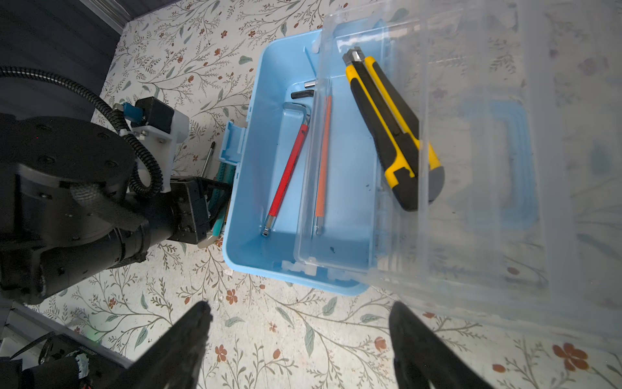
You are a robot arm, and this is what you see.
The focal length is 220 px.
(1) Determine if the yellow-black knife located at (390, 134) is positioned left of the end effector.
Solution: No
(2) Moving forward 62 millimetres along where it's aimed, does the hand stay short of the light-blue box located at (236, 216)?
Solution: Yes
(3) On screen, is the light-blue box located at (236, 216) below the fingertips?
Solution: No
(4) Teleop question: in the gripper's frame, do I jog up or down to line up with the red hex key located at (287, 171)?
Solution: Down
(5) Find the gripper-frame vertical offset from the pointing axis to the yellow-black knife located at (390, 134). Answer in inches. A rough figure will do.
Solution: 2 inches up
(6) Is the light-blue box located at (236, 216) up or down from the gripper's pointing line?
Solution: Down
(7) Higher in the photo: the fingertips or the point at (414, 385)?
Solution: The fingertips
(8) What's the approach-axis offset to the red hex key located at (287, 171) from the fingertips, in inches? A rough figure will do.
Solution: Approximately 8 inches
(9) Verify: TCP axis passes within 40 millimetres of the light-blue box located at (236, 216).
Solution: No
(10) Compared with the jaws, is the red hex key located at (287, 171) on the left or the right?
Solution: Left
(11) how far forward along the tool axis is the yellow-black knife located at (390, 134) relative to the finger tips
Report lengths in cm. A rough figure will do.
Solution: Approximately 11 centimetres
